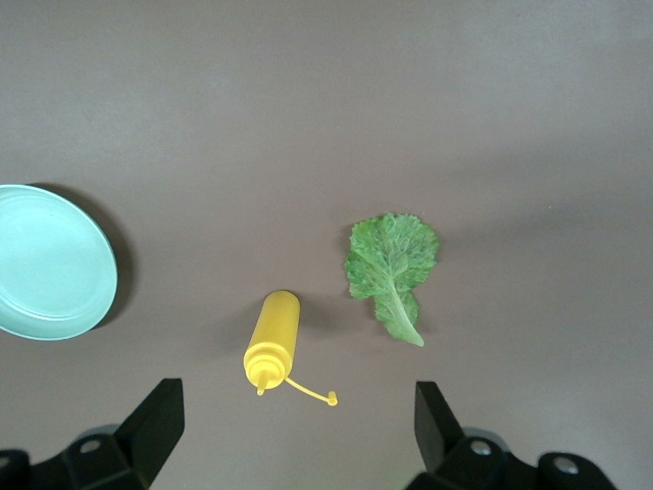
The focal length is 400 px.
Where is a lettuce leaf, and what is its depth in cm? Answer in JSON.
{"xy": [391, 257], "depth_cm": 47.7}
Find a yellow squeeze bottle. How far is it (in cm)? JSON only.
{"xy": [270, 351], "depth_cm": 37.7}
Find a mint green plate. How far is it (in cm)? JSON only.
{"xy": [57, 262], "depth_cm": 48.7}
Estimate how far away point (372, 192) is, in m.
0.473
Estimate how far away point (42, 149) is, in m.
0.453
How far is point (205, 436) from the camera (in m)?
0.578
